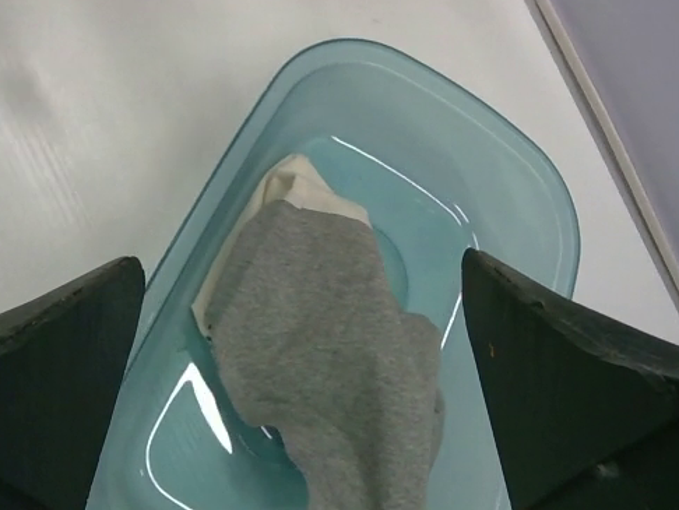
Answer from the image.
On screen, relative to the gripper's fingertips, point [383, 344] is lower.
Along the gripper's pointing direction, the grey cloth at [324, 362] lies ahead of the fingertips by 2.1 in.
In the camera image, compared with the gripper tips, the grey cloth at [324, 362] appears lower.
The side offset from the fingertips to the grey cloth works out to 0.3 in to the right.
